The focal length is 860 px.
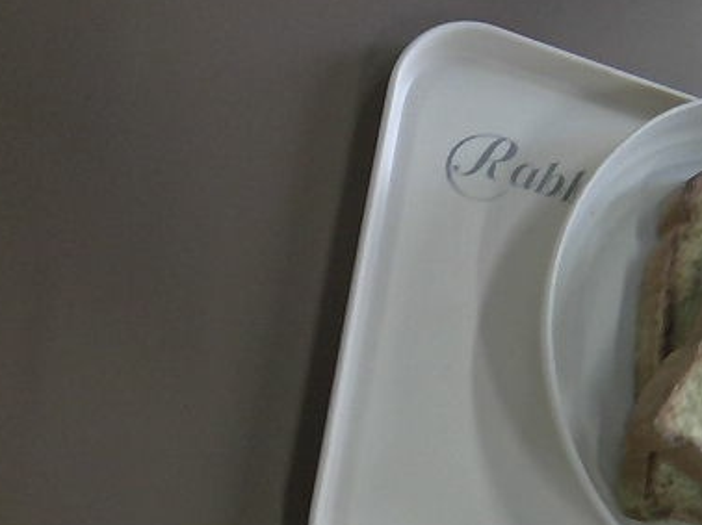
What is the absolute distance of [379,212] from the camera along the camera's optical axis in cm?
29.2

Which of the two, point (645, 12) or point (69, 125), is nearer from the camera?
point (69, 125)

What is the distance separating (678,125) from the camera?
32.8cm

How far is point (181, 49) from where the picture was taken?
287 millimetres

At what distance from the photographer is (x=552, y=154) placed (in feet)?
1.058

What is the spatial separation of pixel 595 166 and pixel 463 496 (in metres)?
0.134

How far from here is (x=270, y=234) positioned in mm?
280

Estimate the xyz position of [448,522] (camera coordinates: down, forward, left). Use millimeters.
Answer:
(85, 277, -32)

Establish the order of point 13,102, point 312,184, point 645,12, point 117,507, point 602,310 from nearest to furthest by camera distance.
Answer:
1. point 117,507
2. point 13,102
3. point 312,184
4. point 602,310
5. point 645,12

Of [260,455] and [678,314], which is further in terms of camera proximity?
[678,314]

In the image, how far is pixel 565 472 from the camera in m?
0.296

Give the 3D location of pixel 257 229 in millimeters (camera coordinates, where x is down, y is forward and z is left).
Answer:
(-11, 279, 30)

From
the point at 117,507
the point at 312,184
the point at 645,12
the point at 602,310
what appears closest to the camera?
the point at 117,507

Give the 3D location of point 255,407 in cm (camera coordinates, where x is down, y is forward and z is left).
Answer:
(4.5, 26.7, 3.0)

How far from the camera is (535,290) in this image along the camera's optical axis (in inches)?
12.12

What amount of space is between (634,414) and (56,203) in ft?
0.666

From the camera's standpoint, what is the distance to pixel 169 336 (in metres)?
0.262

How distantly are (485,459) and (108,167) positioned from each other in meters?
0.154

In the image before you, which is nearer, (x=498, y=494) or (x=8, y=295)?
(x=8, y=295)

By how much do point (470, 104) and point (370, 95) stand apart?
3.9 centimetres

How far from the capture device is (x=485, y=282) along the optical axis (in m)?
0.301

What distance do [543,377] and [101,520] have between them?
0.152 metres

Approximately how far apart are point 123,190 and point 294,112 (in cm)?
6.3
